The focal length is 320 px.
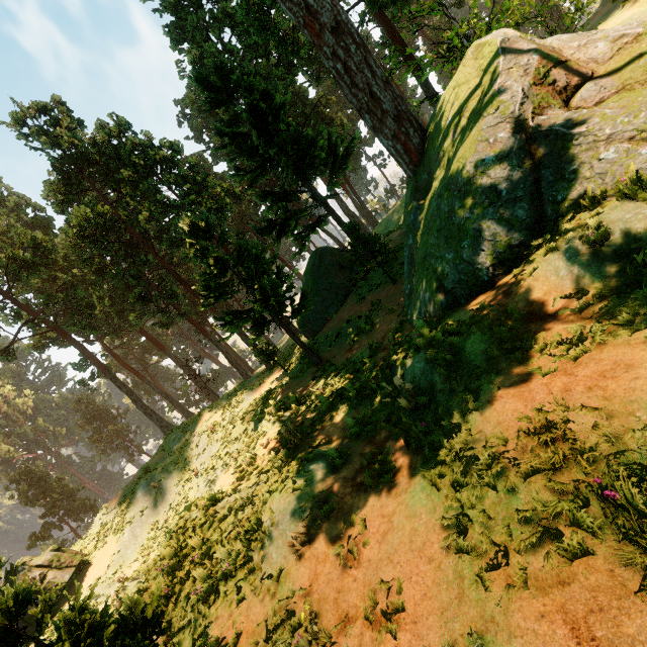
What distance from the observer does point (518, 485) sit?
3732 millimetres

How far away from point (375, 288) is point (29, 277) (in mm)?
30150

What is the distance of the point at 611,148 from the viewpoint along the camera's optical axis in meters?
5.54

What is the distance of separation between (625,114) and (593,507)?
21.1ft

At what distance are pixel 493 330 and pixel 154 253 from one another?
98.0ft

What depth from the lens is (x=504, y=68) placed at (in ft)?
25.3

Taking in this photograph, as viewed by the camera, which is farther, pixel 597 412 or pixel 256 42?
pixel 256 42

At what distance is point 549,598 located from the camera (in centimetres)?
287

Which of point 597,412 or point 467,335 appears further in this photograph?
point 467,335

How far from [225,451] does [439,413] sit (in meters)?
16.7

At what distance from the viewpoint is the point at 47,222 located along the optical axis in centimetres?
4450

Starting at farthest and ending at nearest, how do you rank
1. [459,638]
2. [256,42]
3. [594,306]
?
[256,42], [594,306], [459,638]

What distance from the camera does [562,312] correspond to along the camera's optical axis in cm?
509

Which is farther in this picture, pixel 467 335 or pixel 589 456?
pixel 467 335

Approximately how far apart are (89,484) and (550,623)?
306ft

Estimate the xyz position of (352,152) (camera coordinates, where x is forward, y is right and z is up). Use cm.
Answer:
(1869, 166, 990)

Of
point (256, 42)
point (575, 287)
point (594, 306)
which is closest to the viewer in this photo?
point (594, 306)

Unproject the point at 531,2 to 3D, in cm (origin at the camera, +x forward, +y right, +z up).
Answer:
(1545, 992, 1532)

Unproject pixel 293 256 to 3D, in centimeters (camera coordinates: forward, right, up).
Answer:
(2150, -198, 447)

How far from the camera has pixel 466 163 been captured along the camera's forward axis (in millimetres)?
8039

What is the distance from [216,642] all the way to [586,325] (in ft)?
26.7

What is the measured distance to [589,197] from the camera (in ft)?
18.4

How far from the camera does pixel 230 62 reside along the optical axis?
56.9 ft
